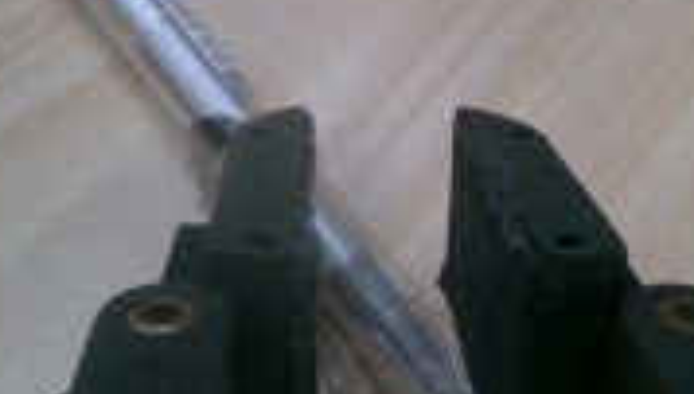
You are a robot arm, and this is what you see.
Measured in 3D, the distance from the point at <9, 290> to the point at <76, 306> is 1 centimetre.
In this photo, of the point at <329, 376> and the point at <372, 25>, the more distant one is the point at <372, 25>.
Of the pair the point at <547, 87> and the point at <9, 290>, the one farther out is the point at <547, 87>.
